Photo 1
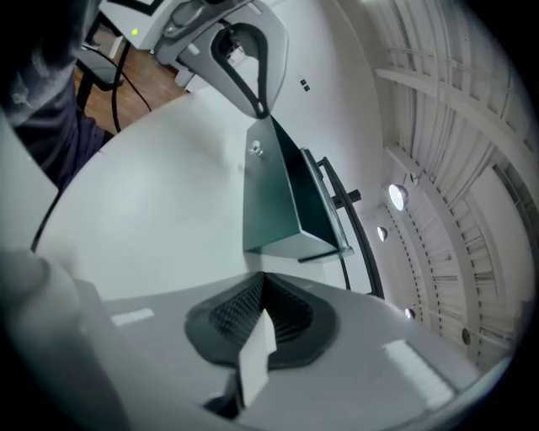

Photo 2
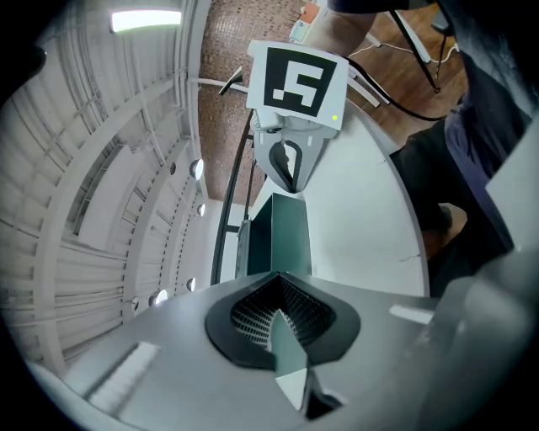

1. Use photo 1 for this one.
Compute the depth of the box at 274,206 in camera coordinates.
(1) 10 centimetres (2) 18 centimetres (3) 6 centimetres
1
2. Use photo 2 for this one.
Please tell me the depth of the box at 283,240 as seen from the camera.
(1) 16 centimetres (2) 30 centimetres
1
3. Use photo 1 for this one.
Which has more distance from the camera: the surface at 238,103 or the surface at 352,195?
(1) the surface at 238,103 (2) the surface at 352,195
2
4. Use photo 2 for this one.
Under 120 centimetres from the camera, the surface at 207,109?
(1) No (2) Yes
1
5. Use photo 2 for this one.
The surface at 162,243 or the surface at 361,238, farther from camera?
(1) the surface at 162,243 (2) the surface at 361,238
1
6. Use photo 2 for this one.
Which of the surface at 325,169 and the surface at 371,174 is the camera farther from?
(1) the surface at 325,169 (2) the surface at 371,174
1
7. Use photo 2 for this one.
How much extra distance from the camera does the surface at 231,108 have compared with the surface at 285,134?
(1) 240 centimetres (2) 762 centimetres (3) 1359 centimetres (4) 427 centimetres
1
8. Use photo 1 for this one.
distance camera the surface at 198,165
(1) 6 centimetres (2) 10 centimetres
2
